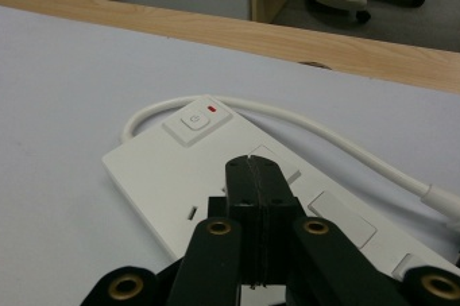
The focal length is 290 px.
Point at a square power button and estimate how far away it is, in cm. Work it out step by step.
Location: (204, 115)
Edges: (172, 136), (221, 104)
Span in pixels = √((221 - 172)² + (136 - 104)²) = 59 px
Actual span ≈ 3.9 cm
Depth = focal length · actual span / span in pixels = 290 · 3.9 / 59 = 19.2 cm
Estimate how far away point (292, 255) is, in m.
0.075
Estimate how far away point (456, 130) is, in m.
0.198
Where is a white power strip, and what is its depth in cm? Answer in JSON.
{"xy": [166, 166], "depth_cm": 16.8}
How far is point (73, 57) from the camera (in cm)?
30.4
